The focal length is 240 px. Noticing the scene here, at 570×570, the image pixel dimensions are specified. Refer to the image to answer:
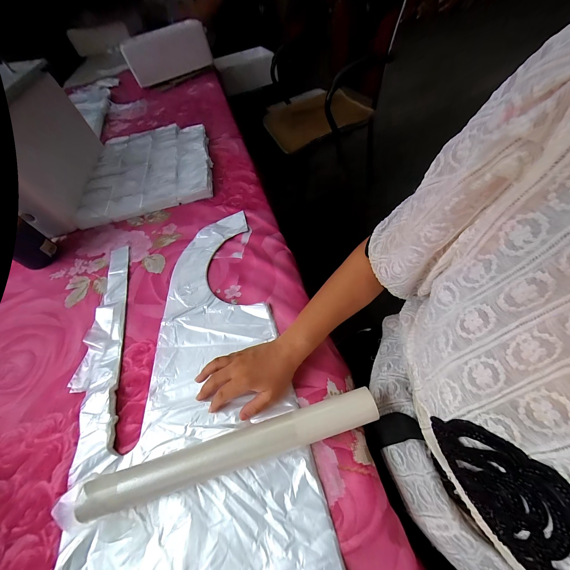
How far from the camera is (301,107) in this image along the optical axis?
1.25 meters

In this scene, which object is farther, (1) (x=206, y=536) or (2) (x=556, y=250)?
(1) (x=206, y=536)

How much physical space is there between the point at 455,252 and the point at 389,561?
0.31 m

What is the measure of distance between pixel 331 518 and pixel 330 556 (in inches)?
1.13

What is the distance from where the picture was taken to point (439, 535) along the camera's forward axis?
0.26m

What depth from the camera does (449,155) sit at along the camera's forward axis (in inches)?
7.67

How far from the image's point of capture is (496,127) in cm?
15.1

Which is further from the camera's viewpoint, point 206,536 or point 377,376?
point 377,376

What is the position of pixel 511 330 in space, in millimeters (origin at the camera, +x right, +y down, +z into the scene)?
(153, 31, 164)

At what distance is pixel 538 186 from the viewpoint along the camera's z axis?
0.14 meters

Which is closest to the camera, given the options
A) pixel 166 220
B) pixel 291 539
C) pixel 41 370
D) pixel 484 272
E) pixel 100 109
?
pixel 484 272

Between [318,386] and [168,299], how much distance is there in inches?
12.31

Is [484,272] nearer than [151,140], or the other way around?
[484,272]

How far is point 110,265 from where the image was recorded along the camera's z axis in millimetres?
522

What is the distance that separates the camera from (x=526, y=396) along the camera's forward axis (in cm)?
16.4

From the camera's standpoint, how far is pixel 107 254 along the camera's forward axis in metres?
0.55

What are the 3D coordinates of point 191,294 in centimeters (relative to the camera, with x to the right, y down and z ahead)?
(-17.7, 1.7, 45.7)

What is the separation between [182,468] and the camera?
283 mm

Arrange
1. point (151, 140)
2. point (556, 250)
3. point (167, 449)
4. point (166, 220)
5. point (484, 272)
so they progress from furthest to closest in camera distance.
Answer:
point (151, 140)
point (166, 220)
point (167, 449)
point (484, 272)
point (556, 250)

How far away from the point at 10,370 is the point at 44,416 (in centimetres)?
12.9

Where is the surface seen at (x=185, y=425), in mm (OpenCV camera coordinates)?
(-137, 194, 334)

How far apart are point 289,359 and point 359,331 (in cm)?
22.3

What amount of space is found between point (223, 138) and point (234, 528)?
0.91 metres
